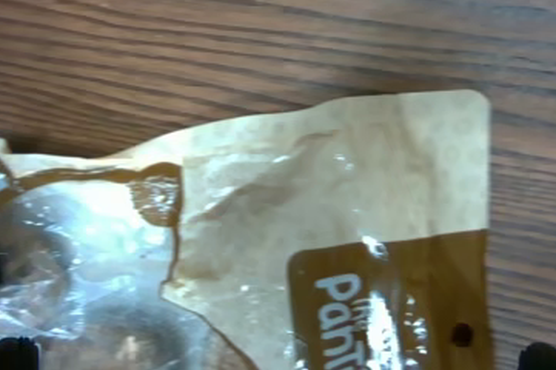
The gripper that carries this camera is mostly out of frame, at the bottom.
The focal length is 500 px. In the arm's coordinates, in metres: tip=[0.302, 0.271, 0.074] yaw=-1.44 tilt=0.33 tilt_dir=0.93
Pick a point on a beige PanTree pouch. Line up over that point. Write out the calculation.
Beige PanTree pouch: pixel (244, 290)
Where the gripper would land: (328, 259)
Offset right in the picture ≈ -0.026 m
Offset up in the picture ≈ -0.012 m
Picture right, in the arm's axes = (cos(yaw), sin(yaw)) = (cos(-1.44), sin(-1.44)) = (0.130, -0.991)
Picture up, in the arm's axes = (-sin(yaw), cos(yaw)) = (0.991, 0.130)
Move = offset right · picture right + offset up · picture up = -0.026 · (0.130, -0.991) + (-0.012) · (0.991, 0.130) = (-0.015, 0.024) m
Goal = tip + move = (0.302, 0.271) + (-0.015, 0.024) = (0.287, 0.295) m
Distance to move = √((-0.015)² + 0.024²) = 0.028 m
Already lined up (within 0.02 m)? 0.028 ≥ 0.02, so no
